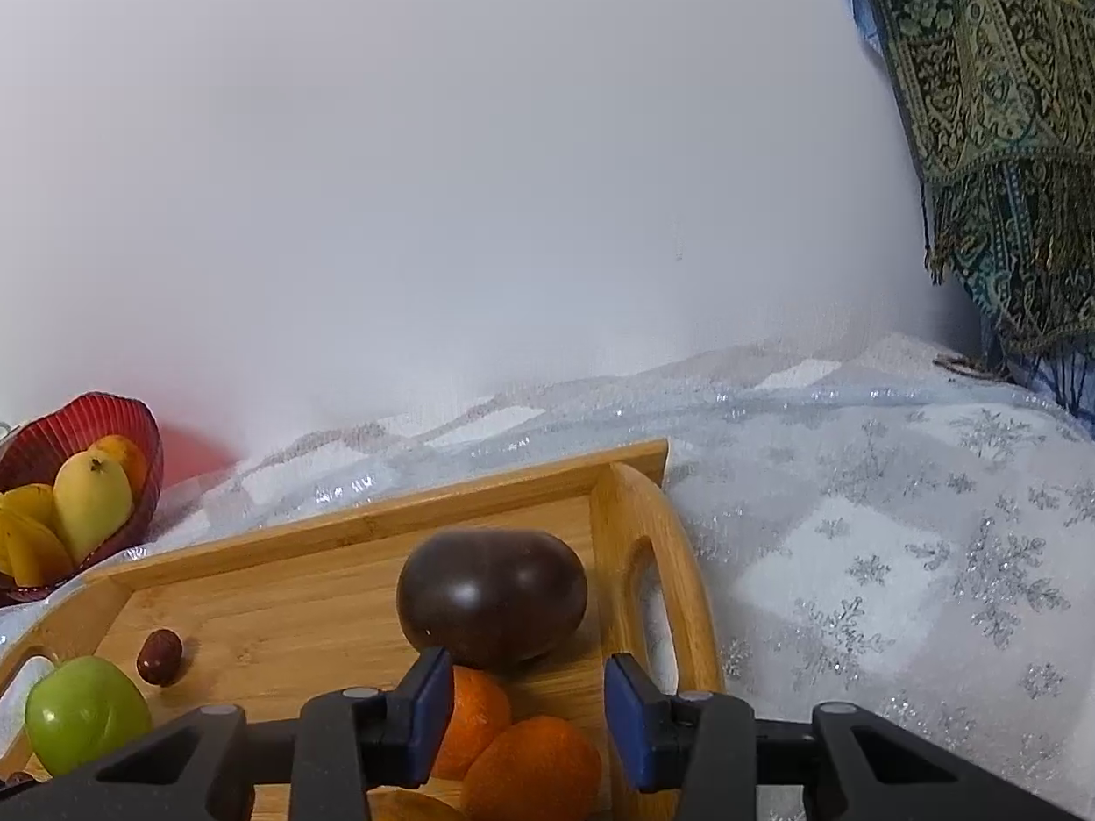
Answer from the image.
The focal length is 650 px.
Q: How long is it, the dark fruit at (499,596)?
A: roughly 6.3 centimeters
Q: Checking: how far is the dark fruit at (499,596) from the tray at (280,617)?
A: roughly 15.5 centimeters
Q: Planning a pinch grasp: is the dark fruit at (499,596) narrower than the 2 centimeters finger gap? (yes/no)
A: no
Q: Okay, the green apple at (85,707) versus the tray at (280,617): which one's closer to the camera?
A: the green apple
